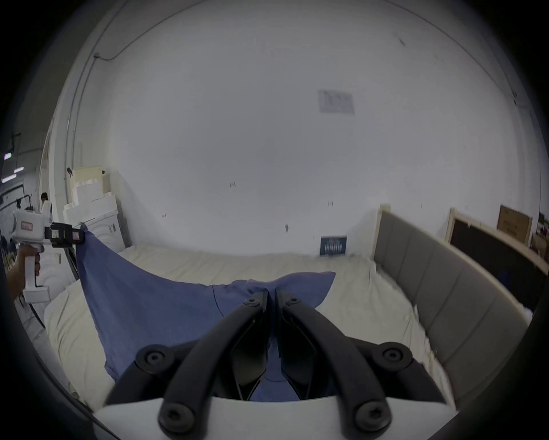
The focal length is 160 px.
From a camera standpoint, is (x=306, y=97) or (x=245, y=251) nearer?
(x=306, y=97)

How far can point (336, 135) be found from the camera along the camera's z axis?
0.847m

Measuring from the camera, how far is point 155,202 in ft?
3.659

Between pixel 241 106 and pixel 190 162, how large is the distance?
508mm

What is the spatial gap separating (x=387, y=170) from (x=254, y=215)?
0.921 m

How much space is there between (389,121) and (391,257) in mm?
851

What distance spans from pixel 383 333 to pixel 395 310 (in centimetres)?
13.5

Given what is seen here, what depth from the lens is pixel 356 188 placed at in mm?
918

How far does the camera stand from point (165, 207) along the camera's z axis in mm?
1114

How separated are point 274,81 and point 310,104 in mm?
281

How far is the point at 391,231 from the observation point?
2.359ft

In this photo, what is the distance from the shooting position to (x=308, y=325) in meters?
0.062

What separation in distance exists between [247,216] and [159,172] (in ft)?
2.654

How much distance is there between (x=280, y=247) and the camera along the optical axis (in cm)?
107.9

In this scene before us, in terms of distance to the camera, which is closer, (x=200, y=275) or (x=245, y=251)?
(x=200, y=275)

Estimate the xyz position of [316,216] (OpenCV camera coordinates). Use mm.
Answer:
(259, -24, 998)

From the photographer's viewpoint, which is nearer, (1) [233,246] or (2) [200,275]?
(2) [200,275]

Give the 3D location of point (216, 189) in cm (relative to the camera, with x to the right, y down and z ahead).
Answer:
(-38.7, -20.4, 102.6)

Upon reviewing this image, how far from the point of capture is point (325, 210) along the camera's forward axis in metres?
0.980

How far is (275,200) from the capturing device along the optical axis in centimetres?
100.2

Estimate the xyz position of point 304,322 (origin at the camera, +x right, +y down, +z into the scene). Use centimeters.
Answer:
(1.4, 4.7, 6.5)
